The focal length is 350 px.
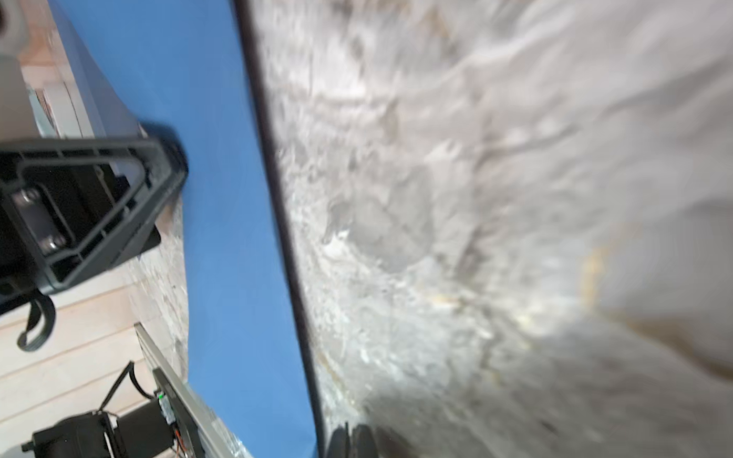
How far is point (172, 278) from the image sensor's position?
247mm

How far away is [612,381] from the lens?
4.8 centimetres

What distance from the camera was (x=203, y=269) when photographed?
17.1cm

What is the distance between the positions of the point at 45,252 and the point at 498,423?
0.188 meters

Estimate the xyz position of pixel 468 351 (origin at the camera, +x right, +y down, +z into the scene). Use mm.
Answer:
(19, 21, 65)

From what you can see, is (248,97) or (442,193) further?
(248,97)

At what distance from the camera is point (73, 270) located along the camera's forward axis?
0.157m

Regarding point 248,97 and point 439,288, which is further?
point 248,97

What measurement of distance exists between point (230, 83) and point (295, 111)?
0.081 feet

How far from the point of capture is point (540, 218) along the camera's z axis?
1.97 inches

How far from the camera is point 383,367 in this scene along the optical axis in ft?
0.281

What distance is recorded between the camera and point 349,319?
9.2 centimetres

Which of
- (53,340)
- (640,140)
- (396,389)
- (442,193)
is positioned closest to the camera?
(640,140)

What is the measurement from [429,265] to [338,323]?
3.9 centimetres

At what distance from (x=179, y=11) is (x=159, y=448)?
0.469 metres

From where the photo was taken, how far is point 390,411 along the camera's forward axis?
8.8 centimetres

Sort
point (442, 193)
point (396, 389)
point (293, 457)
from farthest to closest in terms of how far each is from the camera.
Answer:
point (293, 457) > point (396, 389) > point (442, 193)

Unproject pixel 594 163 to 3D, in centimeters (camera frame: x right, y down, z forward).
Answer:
(2.7, -0.7, 4.4)

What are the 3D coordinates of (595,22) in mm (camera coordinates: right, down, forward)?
(25, -21, 41)

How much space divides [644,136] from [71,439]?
20.44 inches

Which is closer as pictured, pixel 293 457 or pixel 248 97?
pixel 248 97

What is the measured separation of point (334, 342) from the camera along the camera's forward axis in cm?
10.1
